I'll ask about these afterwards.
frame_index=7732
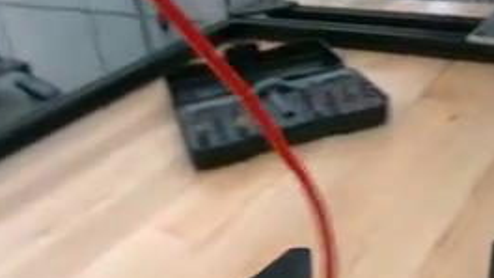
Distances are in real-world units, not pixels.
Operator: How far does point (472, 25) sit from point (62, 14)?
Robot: 400.9 cm
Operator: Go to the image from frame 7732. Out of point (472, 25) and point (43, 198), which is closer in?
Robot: point (43, 198)
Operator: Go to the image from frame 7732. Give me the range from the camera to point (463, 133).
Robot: 44.4 cm
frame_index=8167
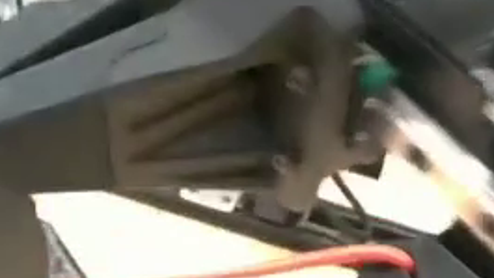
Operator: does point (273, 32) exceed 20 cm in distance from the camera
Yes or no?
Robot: no
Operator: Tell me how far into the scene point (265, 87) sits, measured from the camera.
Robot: 12.0 cm
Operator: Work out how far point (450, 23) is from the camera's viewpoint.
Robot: 13.1 cm
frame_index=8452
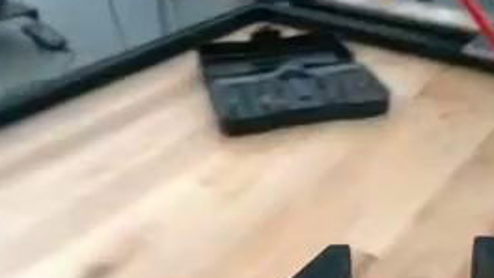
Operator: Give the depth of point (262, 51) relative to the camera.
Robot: 69.9 cm
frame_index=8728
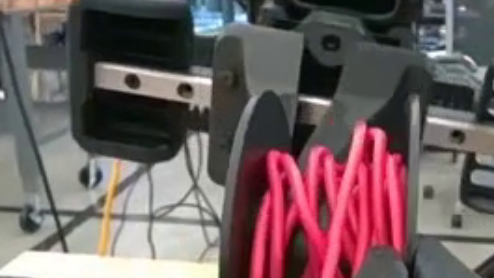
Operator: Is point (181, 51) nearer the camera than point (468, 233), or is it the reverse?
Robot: point (181, 51)
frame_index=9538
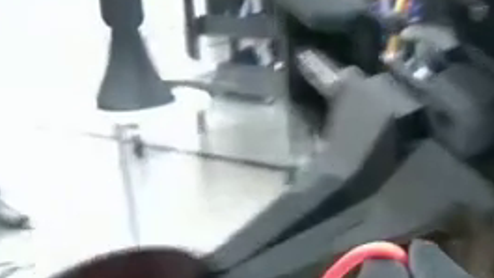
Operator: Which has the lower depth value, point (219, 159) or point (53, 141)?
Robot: point (219, 159)
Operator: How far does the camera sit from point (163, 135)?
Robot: 405.9 cm
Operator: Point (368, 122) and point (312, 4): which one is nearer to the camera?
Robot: point (368, 122)
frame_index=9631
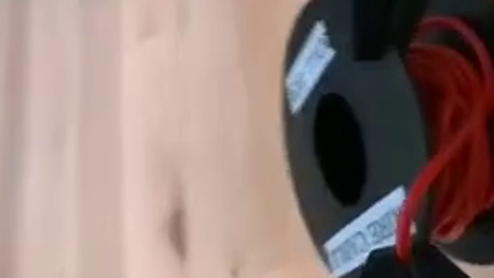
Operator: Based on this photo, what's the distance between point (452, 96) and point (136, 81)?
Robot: 26.4 cm
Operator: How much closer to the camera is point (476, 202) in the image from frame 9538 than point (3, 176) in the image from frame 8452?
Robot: 37.5 cm
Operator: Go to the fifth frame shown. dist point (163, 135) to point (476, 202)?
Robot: 395.4 cm
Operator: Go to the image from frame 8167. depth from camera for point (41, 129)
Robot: 10.7 cm
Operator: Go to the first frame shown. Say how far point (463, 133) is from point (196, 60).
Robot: 33.8 cm
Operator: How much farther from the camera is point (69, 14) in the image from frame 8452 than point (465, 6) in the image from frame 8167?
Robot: 327.5 cm
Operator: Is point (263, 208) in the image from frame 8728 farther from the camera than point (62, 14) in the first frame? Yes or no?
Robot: no
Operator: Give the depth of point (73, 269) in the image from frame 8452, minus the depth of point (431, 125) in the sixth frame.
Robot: 30.8 cm
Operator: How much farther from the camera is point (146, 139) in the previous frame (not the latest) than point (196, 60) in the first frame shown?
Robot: 331.4 cm
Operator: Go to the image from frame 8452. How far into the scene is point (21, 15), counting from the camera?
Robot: 310.3 cm
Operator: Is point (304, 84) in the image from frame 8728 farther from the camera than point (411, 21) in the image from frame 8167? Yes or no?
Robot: yes
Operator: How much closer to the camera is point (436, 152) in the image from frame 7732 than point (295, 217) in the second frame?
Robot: 14.0 cm
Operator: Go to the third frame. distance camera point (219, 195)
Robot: 47.5 cm
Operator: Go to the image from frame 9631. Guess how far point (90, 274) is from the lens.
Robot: 34.4 cm
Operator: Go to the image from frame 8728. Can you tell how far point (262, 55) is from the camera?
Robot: 20.5 cm
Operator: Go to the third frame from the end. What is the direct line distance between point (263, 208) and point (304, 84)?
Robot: 10.0 cm
